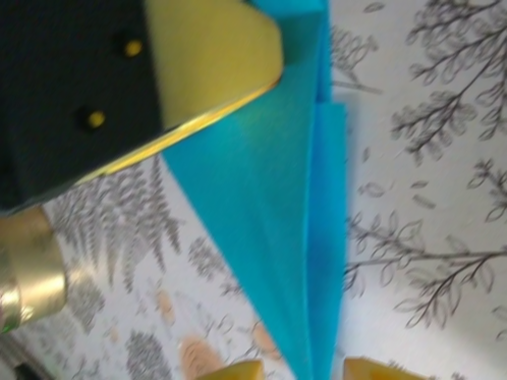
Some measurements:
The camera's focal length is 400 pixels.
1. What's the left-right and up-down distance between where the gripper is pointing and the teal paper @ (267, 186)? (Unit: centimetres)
1.1 to the left; 2.9 up
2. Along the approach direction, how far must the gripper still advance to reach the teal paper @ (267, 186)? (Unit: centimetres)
5.4
